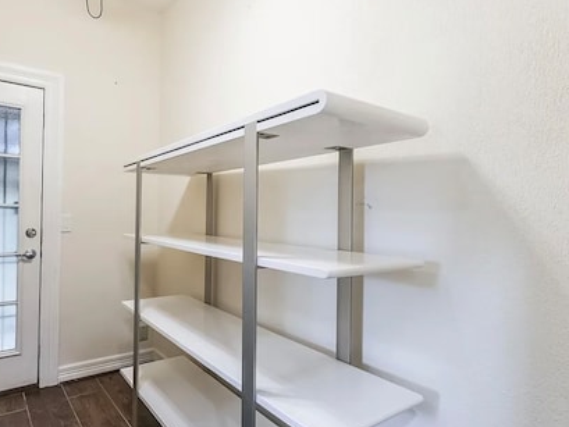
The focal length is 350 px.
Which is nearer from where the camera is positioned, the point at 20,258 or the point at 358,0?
the point at 358,0

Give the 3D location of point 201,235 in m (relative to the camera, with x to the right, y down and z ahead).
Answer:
(-0.50, 0.13, 1.99)

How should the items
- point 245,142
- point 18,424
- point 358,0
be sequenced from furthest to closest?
point 18,424, point 358,0, point 245,142

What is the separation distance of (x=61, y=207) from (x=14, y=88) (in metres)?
0.79

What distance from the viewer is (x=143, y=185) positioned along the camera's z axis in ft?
8.15

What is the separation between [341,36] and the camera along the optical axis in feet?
4.58

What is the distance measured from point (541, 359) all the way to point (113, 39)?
109 inches

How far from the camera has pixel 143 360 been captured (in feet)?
8.09

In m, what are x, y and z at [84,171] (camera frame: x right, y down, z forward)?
(-1.39, -0.29, 2.19)

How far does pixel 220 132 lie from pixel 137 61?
1838mm

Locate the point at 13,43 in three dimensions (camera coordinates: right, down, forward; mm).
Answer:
(-1685, -1056, 1895)

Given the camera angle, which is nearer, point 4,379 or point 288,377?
point 288,377

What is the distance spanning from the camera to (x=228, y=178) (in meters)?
1.96

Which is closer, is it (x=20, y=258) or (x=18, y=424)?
(x=18, y=424)

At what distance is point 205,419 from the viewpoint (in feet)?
4.86

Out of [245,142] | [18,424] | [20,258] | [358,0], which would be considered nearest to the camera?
[245,142]

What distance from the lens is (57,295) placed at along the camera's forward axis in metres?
2.07

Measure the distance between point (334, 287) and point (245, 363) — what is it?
1.76ft

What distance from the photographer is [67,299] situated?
6.98 feet

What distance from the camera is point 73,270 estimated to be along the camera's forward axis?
2.15 meters

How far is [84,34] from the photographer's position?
85.7 inches

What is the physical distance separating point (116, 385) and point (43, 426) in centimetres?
52

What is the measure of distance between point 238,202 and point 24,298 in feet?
4.99
